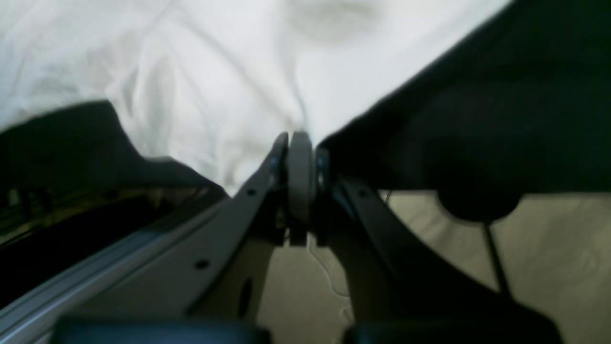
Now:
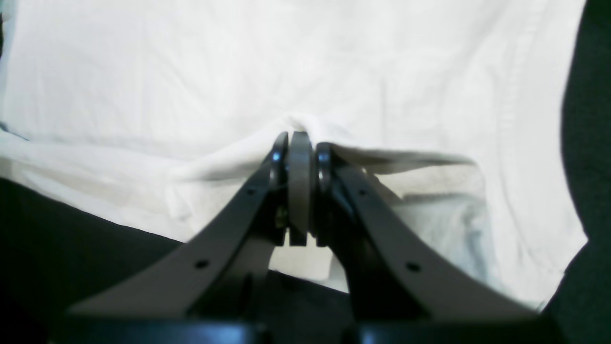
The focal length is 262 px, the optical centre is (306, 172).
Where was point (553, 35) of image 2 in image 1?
out of view
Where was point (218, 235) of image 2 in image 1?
on the gripper
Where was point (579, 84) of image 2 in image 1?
out of view
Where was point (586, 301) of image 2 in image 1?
out of view
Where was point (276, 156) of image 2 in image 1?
on the gripper
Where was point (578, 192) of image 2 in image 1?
out of view
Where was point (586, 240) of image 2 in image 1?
out of view
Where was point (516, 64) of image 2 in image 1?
out of view
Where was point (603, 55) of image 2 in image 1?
out of view
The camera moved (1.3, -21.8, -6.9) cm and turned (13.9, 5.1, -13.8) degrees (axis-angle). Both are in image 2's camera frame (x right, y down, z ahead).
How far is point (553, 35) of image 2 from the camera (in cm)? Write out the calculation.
Match in image 1: out of view, so can't triangulate
Estimated depth ≈ 13.9 cm
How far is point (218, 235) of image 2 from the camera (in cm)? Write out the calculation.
Match in image 1: it moves with the camera, so can't triangulate
Estimated depth ≈ 6.7 cm
